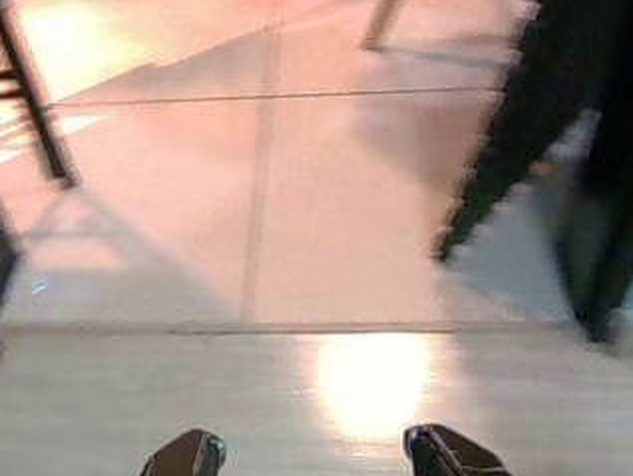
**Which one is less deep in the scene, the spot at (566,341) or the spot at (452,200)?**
Going with the spot at (566,341).

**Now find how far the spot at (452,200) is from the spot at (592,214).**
Approximately 27.0 cm.

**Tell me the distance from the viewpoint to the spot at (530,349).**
Looks like 107.5 cm.

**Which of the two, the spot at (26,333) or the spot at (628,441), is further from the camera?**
The farther one is the spot at (26,333).

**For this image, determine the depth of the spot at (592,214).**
It's 105.2 cm away.

